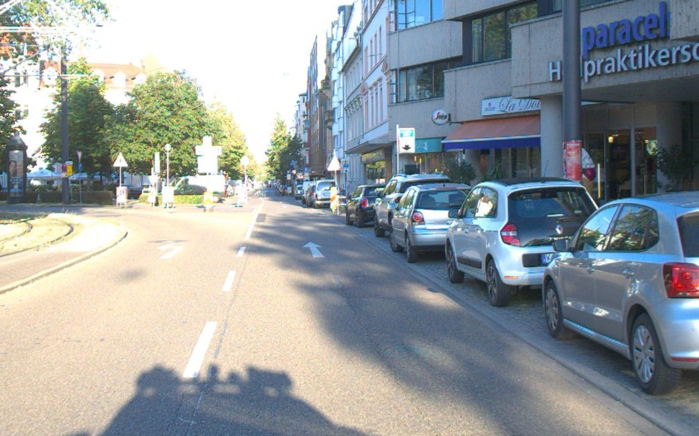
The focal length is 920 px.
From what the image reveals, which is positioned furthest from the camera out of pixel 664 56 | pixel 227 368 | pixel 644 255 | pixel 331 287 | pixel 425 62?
pixel 425 62

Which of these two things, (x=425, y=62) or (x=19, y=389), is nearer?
(x=19, y=389)

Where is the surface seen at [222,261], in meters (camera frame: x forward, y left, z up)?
(18.57, 2.59, -0.85)

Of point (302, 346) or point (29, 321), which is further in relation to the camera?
point (29, 321)

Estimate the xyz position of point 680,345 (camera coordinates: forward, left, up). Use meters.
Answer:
(6.76, -2.36, -0.87)

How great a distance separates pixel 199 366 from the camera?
7.91 meters

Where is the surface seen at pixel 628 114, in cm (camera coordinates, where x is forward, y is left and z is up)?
(3052, -914, 326)

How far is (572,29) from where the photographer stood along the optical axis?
20.7m

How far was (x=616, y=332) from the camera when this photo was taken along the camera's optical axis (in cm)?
785

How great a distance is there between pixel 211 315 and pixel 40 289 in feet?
14.1

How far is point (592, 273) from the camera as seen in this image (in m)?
8.33

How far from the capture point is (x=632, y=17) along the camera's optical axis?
2184 centimetres

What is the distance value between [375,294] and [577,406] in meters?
6.62

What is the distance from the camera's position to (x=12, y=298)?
42.2 feet

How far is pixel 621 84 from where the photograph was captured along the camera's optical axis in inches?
900

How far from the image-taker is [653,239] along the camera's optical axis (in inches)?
286

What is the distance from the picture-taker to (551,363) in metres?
8.48

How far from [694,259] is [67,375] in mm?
4975

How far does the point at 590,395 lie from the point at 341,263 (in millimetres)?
11214

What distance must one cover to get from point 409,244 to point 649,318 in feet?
37.2

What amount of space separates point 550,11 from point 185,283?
49.5 feet

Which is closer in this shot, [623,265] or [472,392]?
[472,392]

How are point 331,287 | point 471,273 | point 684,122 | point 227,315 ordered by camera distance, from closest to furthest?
1. point 227,315
2. point 471,273
3. point 331,287
4. point 684,122
